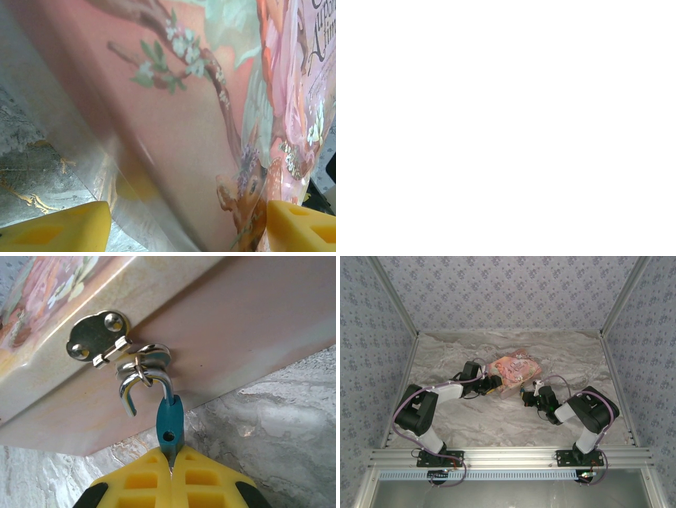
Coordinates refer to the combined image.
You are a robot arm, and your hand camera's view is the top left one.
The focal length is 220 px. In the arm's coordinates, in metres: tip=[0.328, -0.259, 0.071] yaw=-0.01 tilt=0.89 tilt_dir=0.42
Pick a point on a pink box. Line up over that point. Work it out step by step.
Pink box: pixel (186, 124)
Spot straight below the gripper: (186, 213)
Gap right in the image ≈ -0.027 m
Gap up in the image ≈ 0.041 m
Image right, in the arm's axes = (cos(yaw), sin(yaw)) = (cos(-0.01), sin(-0.01)) = (1.000, -0.010)
Image up, in the arm's axes = (-sin(yaw), cos(yaw)) = (0.010, 1.000)
Move = gap right · image right + gap up · image up = -0.027 · (1.000, -0.010) + 0.041 · (0.010, 1.000) = (-0.027, 0.041) m
New position = tip + move = (0.328, -0.259) + (-0.027, 0.041) = (0.301, -0.218) m
Length of the move = √((-0.027)² + 0.041²) = 0.049 m
Lined up already (within 0.02 m)? 0.049 ≥ 0.02, so no
